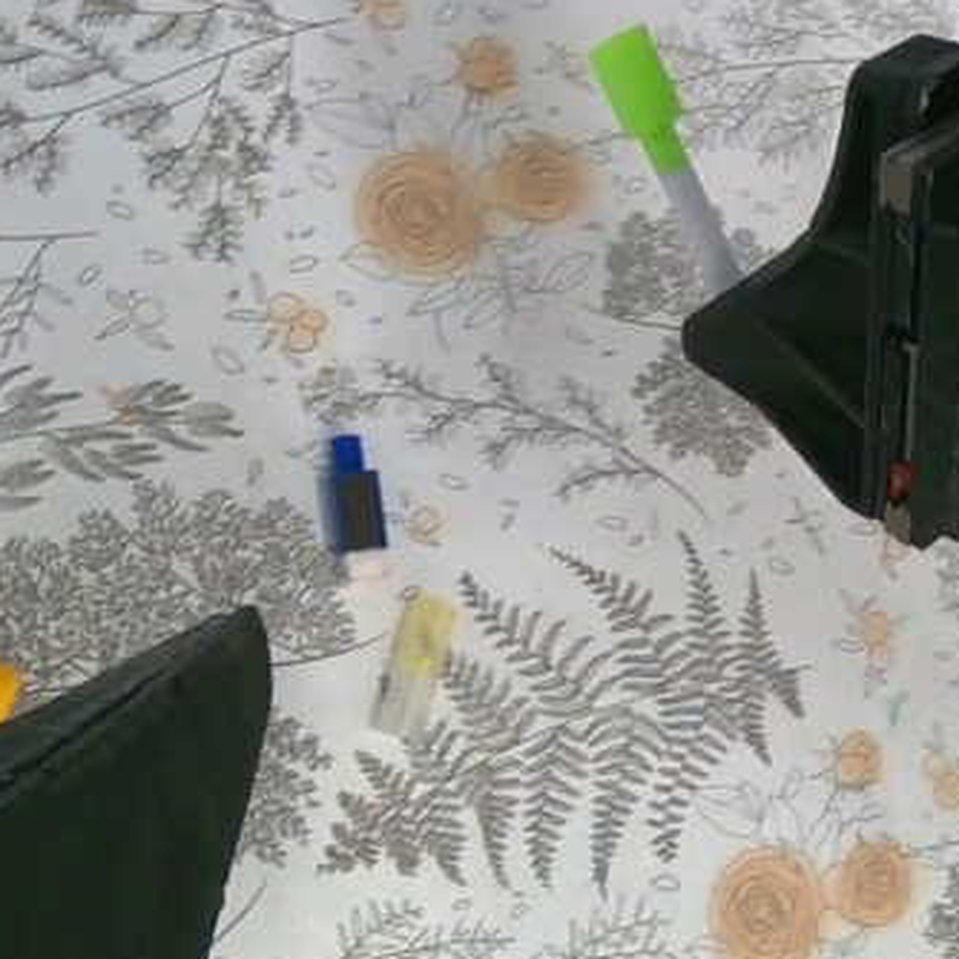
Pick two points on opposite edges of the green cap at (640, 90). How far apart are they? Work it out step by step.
Actual span ≈ 3.4 cm
Opposite edges: (614, 38), (679, 169)
Span in pixels = √((679 − 614)² + (169 − 38)²) = 146 px
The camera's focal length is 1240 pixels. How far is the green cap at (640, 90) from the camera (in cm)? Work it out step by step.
Depth = focal length × actual span / span in pixels = 1240 × 3.4 / 146 = 28.9 cm
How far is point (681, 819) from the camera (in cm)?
37.4
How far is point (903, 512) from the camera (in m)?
0.255
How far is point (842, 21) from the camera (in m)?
0.451
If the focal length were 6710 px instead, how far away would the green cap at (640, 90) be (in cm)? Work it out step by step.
Depth = focal length × actual span / span in pixels = 6710 × 3.4 / 146 = 156.3 cm
